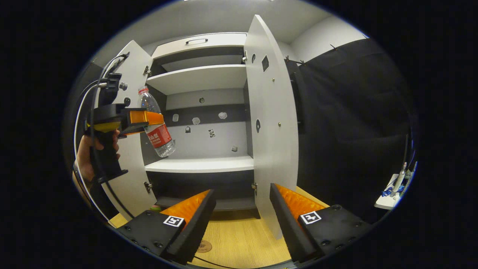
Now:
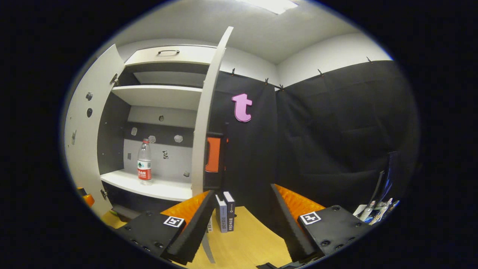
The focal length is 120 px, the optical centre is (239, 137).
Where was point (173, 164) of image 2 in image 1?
[221, 141]
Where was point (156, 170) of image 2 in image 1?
[203, 150]
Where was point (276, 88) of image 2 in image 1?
[298, 63]
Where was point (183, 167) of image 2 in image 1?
[232, 142]
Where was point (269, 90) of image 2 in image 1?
[292, 66]
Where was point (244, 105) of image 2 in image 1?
hidden
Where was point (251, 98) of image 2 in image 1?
hidden
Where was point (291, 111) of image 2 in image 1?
[318, 83]
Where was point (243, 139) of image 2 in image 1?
hidden
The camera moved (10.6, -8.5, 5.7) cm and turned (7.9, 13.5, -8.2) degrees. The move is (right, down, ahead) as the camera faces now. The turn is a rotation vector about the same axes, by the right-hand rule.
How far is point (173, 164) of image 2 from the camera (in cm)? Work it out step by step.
Same point in image 1: (221, 141)
Lens distortion: too large to triangulate
Estimated depth ~ 62.7 cm
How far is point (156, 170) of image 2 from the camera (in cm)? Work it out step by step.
Same point in image 1: (203, 150)
Lens distortion: too large to triangulate
Estimated depth ~ 58.5 cm
